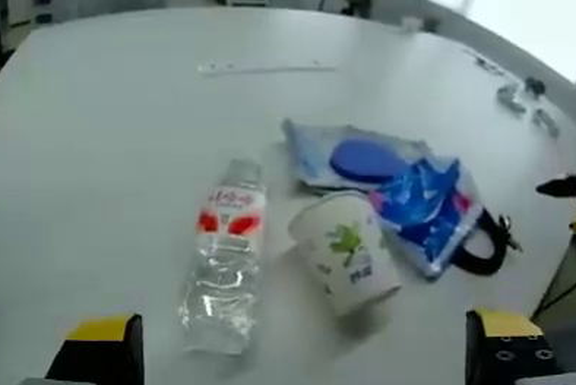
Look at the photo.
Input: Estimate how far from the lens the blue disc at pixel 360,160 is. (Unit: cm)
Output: 37.4 cm
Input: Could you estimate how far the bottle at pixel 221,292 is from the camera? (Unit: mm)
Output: 187 mm
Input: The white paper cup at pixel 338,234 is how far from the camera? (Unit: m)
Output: 0.220 m
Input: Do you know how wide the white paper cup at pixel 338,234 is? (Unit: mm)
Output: 63 mm
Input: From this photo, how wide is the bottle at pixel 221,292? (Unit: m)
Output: 0.042 m
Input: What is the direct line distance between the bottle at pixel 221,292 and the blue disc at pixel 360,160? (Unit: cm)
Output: 24.7 cm
